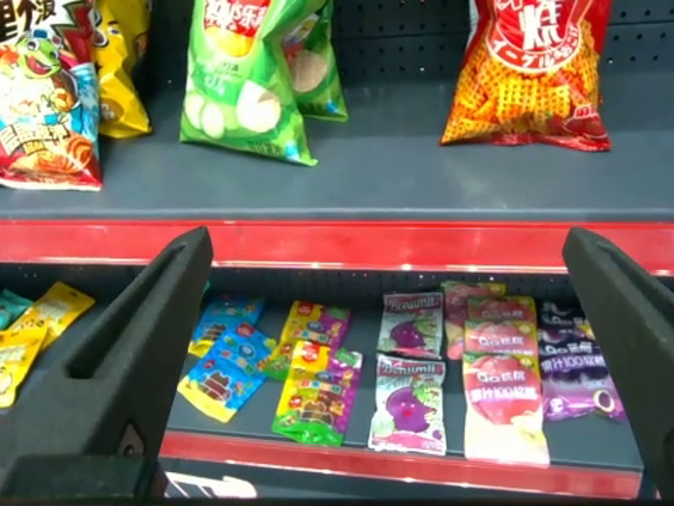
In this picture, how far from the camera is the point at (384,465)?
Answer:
That's 63.0 cm.
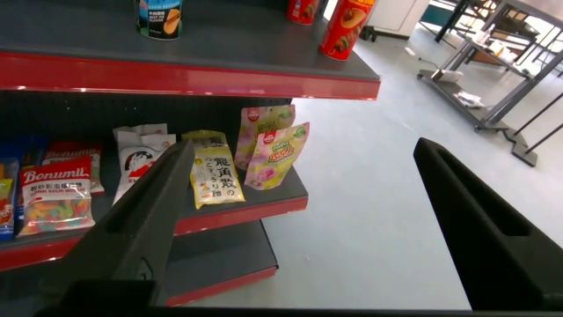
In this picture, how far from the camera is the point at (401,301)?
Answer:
That's 137.6 cm.
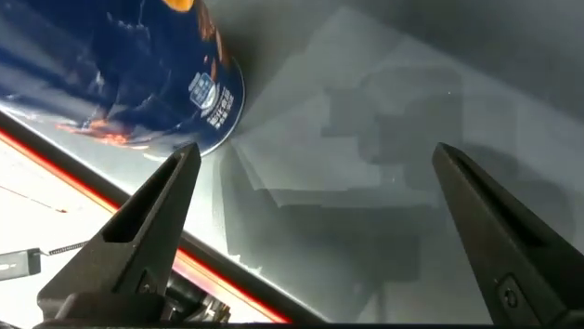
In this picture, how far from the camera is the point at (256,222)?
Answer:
That's 14.6 cm.
